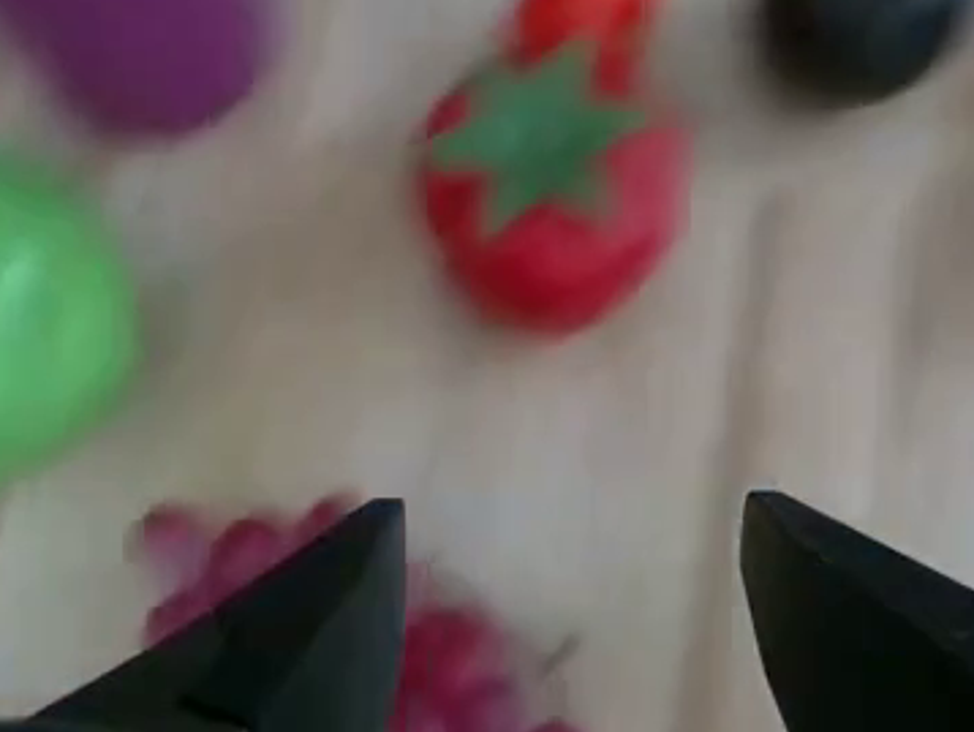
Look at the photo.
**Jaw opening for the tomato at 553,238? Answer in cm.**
Something like 5.8 centimeters.

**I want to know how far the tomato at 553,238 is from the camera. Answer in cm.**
About 18.4 centimeters.

